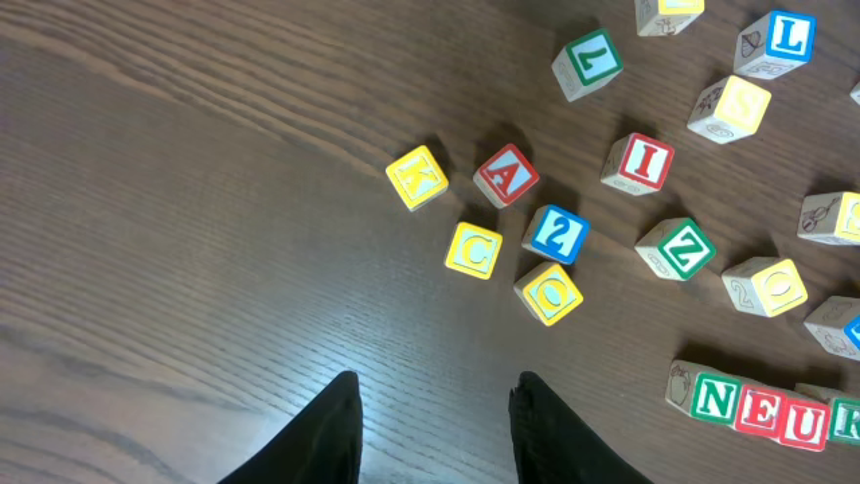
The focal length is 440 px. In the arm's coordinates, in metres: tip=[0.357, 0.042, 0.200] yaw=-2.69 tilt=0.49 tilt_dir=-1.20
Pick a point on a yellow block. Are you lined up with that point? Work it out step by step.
Yellow block: at (417, 175)
Where the gripper would land: (419, 301)
Gap right in the picture ≈ -0.002 m
Gap up in the picture ≈ 0.082 m
Picture right, in the arm's axes = (cos(yaw), sin(yaw)) = (cos(-2.69), sin(-2.69)) = (-0.900, -0.436)
Picture up, in the arm's axes = (-sin(yaw), cos(yaw)) = (0.436, -0.900)
Move = gap right · picture right + gap up · picture up = -0.002 · (-0.900, -0.436) + 0.082 · (0.436, -0.900) = (0.038, -0.073) m
Goal = tip + move = (0.357, 0.042) + (0.038, -0.073) = (0.395, -0.031) m
Length of the move = √(0.038² + (-0.073)²) = 0.082 m
Lined up (within 0.02 m)? 0.082 ≥ 0.02, so no
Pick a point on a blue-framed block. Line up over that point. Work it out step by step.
Blue-framed block: at (544, 242)
Where the gripper would land: (419, 301)
Gap right in the picture ≈ 0.079 m
Gap up in the picture ≈ 0.041 m
Picture right, in the arm's axes = (cos(yaw), sin(yaw)) = (cos(-2.69), sin(-2.69)) = (-0.900, -0.436)
Picture up, in the arm's axes = (-sin(yaw), cos(yaw)) = (0.436, -0.900)
Move = gap right · picture right + gap up · picture up = 0.079 · (-0.900, -0.436) + 0.041 · (0.436, -0.900) = (-0.053, -0.071) m
Goal = tip + move = (0.357, 0.042) + (-0.053, -0.071) = (0.304, -0.029) m
Length of the move = √((-0.053)² + (-0.071)²) = 0.089 m
Lined up before moving (within 0.02 m)? 0.089 ≥ 0.02, so no
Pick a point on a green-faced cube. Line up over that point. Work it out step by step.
Green-faced cube: at (586, 66)
Where the gripper would land: (419, 301)
Gap right in the picture ≈ 0.104 m
Gap up in the picture ≈ 0.153 m
Picture right, in the arm's axes = (cos(yaw), sin(yaw)) = (cos(-2.69), sin(-2.69)) = (-0.900, -0.436)
Picture up, in the arm's axes = (-sin(yaw), cos(yaw)) = (0.436, -0.900)
Move = gap right · picture right + gap up · picture up = 0.104 · (-0.900, -0.436) + 0.153 · (0.436, -0.900) = (-0.027, -0.183) m
Goal = tip + move = (0.357, 0.042) + (-0.027, -0.183) = (0.330, -0.141) m
Length of the move = √((-0.027)² + (-0.183)²) = 0.185 m
Lined up before moving (within 0.02 m)? 0.185 ≥ 0.02, so no
